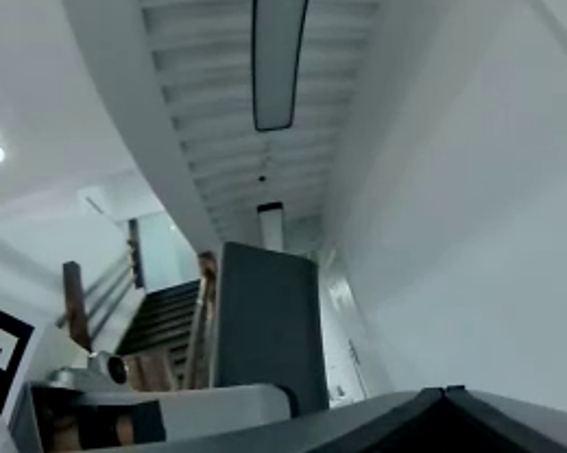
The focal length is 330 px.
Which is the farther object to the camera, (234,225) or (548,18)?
(234,225)

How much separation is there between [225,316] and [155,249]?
5.80 meters

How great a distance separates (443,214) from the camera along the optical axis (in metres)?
1.32

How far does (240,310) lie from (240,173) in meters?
2.72

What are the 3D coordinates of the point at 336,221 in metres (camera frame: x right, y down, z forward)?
(0.501, -0.052, 3.228)

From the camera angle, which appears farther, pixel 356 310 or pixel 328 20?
pixel 356 310

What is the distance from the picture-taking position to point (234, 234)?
152.75 inches

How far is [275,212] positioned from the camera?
2797 mm

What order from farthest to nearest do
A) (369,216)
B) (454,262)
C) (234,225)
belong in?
1. (234,225)
2. (369,216)
3. (454,262)

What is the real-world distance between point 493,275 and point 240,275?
116.1 cm

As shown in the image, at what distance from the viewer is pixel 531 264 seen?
0.84m

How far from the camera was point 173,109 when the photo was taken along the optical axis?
6.763 ft

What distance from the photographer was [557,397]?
2.624 feet

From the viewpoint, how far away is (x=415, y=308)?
1.85 m

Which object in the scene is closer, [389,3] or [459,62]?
[459,62]

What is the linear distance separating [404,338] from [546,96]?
190.5 cm

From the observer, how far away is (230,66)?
6.041 ft

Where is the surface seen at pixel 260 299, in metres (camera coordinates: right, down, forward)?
(-0.015, 0.043, 0.209)

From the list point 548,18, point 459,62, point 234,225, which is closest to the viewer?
point 548,18

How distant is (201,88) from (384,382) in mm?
2798

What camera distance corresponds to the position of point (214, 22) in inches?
61.92

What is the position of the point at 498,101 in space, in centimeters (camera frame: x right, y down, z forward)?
(64.9, -42.0, 85.4)

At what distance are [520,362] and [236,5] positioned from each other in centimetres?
202.1
